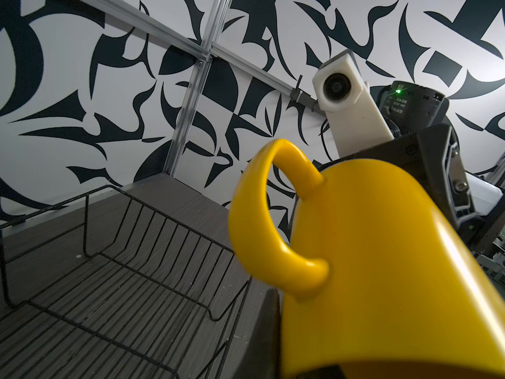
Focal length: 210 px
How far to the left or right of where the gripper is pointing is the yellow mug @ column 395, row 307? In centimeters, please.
2.8 cm to the right
